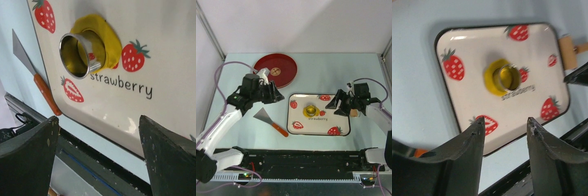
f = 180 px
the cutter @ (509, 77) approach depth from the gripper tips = 225 millimetres
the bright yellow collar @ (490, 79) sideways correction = 35 millimetres to the left
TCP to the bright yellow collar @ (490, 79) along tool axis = 199 millimetres
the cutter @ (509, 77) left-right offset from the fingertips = 7 millimetres to the right
